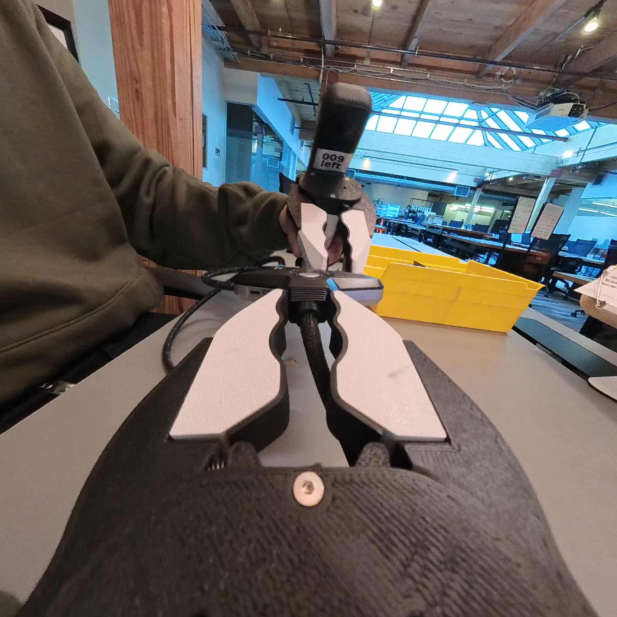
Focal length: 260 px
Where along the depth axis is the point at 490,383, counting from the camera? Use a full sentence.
The distance from the camera to the point at 490,383 is 32.2 cm.
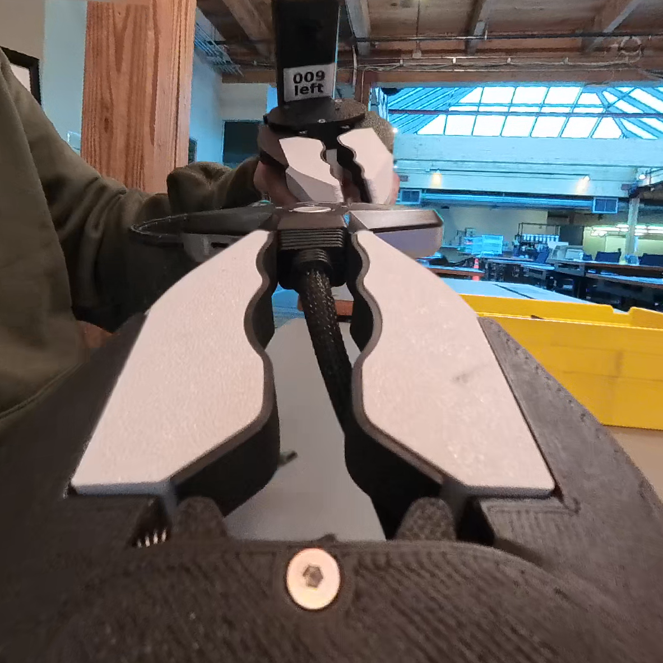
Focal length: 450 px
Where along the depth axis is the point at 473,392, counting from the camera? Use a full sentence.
The distance from the camera to the point at 473,392 is 8.1 cm.
